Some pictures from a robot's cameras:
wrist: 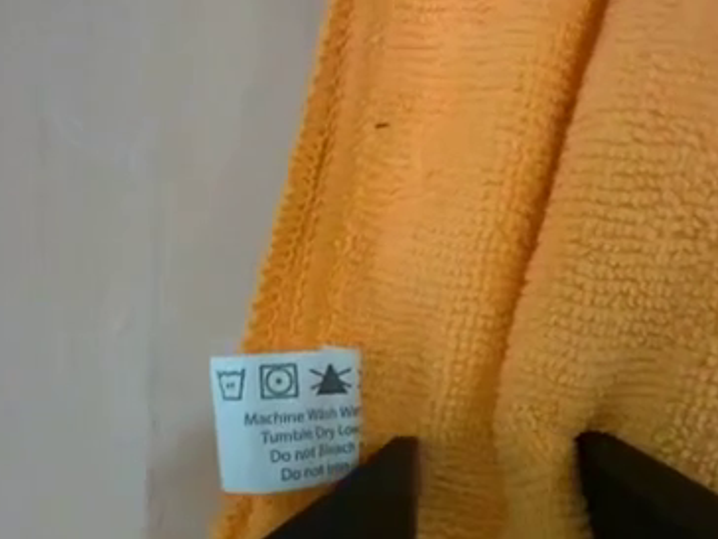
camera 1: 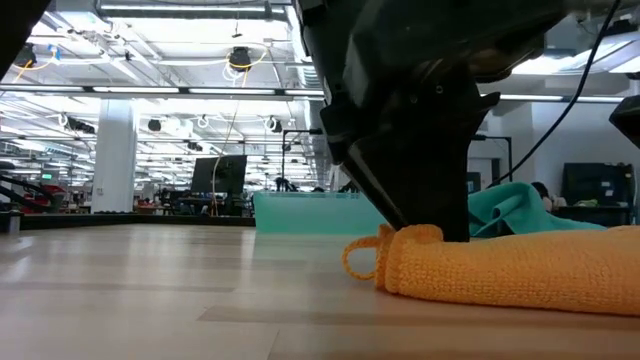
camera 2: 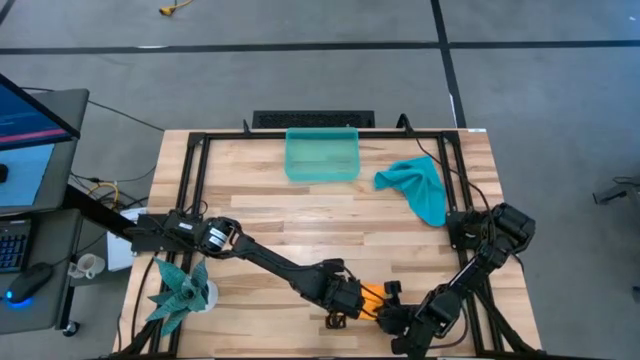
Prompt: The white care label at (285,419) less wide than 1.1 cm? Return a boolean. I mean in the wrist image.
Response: False

